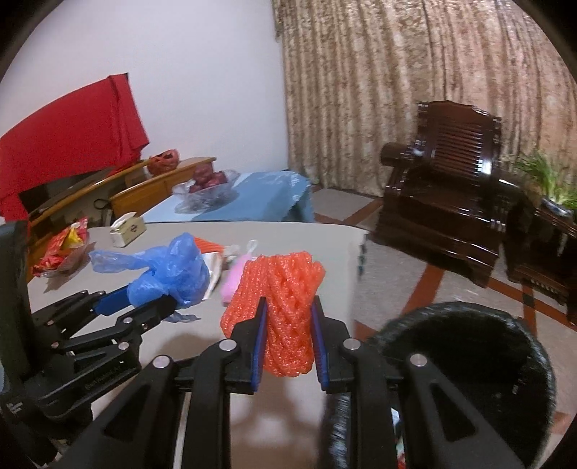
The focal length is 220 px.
<question>Estimate depth: the point at 434,185. A rough figure will do.</question>
<answer>That's 128 cm.</answer>
<question>Tell me if the point at 127,365 is beyond 19 cm from the camera. (Y/N)</question>
<answer>N</answer>
<question>From where the camera stands, is the point at 236,363 or the point at 360,162 closer?</question>
<answer>The point at 236,363 is in front.</answer>
<question>I want the one farther from the camera, the point at 334,263 or the point at 360,120.</question>
<answer>My answer is the point at 360,120.</answer>
<question>What depth would a depth sensor at the camera report for the point at 315,426? A rough figure will do.</question>
<answer>18 cm.</answer>
<question>Length of the straight line joining the point at 360,162 and the point at 236,363? A rough figure will do.</question>
<answer>Approximately 226 cm.</answer>
